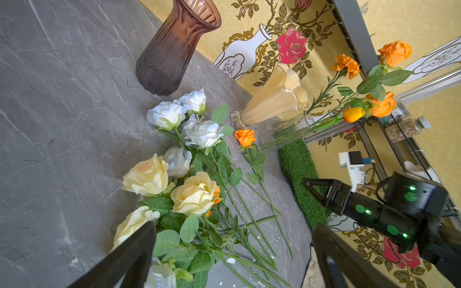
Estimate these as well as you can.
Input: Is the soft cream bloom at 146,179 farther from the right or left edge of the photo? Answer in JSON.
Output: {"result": "right"}
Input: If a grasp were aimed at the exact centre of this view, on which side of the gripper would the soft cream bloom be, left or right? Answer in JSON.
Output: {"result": "left"}
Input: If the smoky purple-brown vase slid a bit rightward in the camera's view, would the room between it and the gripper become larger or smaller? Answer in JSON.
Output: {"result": "smaller"}
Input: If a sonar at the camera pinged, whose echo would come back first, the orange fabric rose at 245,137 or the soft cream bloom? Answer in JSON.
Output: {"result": "the soft cream bloom"}
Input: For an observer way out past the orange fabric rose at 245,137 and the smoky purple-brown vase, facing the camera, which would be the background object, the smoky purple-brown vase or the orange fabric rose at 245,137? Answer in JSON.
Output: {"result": "the smoky purple-brown vase"}
